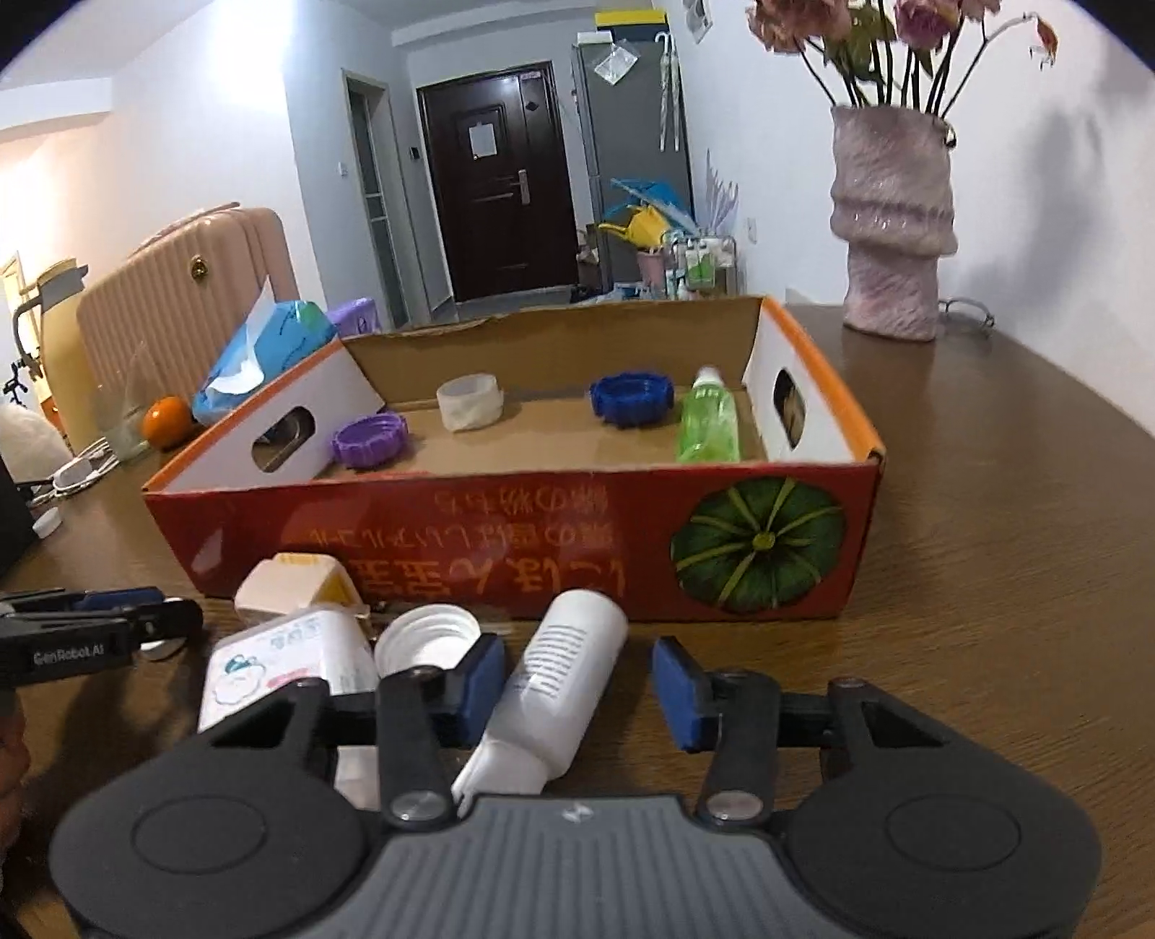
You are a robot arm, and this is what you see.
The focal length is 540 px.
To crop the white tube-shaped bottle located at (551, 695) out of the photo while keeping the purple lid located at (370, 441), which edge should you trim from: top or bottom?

bottom

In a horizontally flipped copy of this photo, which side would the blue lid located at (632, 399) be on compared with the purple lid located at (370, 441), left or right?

left

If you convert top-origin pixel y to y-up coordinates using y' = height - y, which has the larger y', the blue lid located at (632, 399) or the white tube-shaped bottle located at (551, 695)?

the blue lid

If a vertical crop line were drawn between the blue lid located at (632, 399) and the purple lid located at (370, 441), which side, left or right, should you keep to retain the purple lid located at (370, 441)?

left

